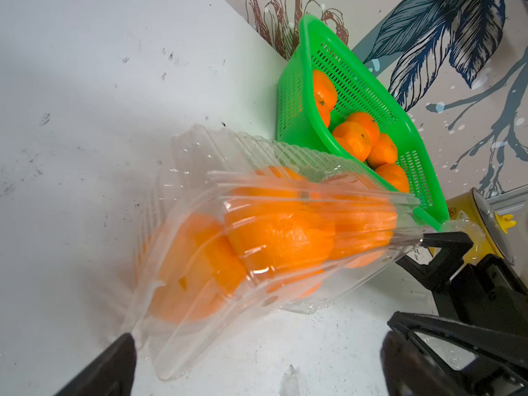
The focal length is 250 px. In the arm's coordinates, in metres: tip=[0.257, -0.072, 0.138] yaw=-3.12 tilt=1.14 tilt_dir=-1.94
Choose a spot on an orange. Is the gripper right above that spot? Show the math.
Orange: pixel (349, 131)
Spot straight below the gripper: (146, 350)
Offset right in the image ≈ 0.256 m
Offset up in the image ≈ 0.308 m
Image right, in the arm's axes = (cos(yaw), sin(yaw)) = (cos(-3.12), sin(-3.12)) = (-1.000, -0.022)
Image up, in the arm's axes = (-sin(yaw), cos(yaw)) = (0.022, -1.000)
Move = offset right × image right + offset up × image up = 0.256 × (-1.000, -0.022) + 0.308 × (0.022, -1.000) = (-0.249, -0.314) m
New position = tip + move = (0.257, -0.072) + (-0.249, -0.314) = (0.008, -0.386) m
Distance to move = √((-0.249)² + (-0.314)²) = 0.401 m
Lined up (within 0.02 m)? 0.401 ≥ 0.02, so no
